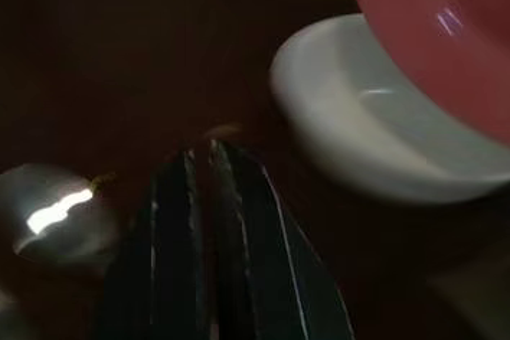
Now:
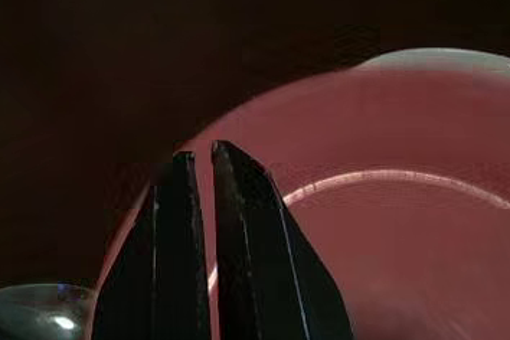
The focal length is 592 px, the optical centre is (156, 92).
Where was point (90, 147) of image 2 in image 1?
[114, 81]
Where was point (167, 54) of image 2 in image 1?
[183, 10]
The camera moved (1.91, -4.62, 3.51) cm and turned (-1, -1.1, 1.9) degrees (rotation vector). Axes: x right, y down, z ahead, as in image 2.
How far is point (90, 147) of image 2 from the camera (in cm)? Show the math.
Match in image 1: (114, 81)
Lens distortion: small
With the camera's turn undone = (114, 81) rotated by (1, 1.1, -1.9) degrees = (125, 72)
Disparity in y = 72 - 147 = -75 px
Pixels from centre = 72 - 92 = -20 px
Depth = (focal length * move down - pixels from centre * move ahead) / disparity = (592 * (-4.62) - (-20) * 3.51) / (-75) = (-2735.04 - (-70.2)) / (-75) = -2664.84 / (-75) = 35.5 cm
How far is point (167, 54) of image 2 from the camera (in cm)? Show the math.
Match in image 1: (183, 10)
Lens distortion: small
With the camera's turn undone = (183, 10) rotated by (1, 1.1, -1.9) degrees = (192, -2)
Disparity in y = -2 - 54 = -56 px
Pixels from centre = -2 - 92 = -94 px
Depth = (focal length * move down - pixels from centre * move ahead) / disparity = (592 * (-4.62) - (-94) * 3.51) / (-56) = (-2735.04 - (-329.94)) / (-56) = -2405.1 / (-56) = 42.9 cm
